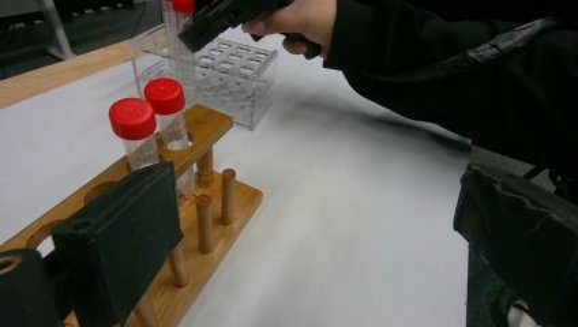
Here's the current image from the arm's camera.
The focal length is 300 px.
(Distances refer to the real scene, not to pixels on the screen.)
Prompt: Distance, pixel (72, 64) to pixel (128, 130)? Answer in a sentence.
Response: A string stretched from pixel (72, 64) to pixel (128, 130) would measure 42.1 cm.

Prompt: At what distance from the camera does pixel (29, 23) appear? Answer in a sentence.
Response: Pixel (29, 23) sits 172.9 cm from the camera.

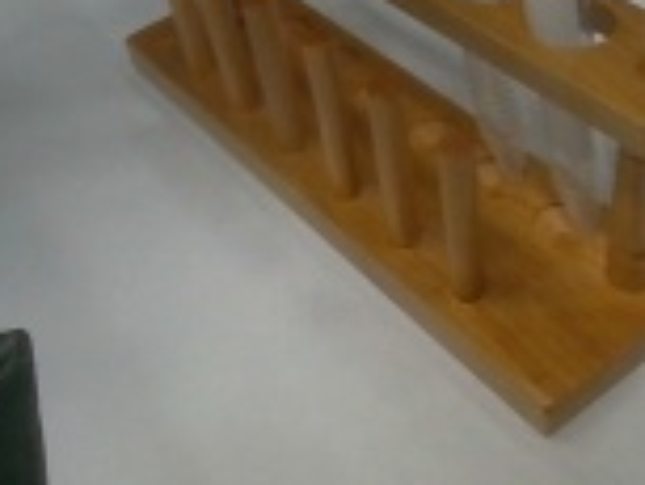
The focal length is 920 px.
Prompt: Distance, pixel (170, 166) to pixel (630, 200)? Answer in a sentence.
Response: A string stretched from pixel (170, 166) to pixel (630, 200) would measure 18.0 cm.

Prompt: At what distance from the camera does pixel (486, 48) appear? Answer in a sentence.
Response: Pixel (486, 48) sits 23.5 cm from the camera.

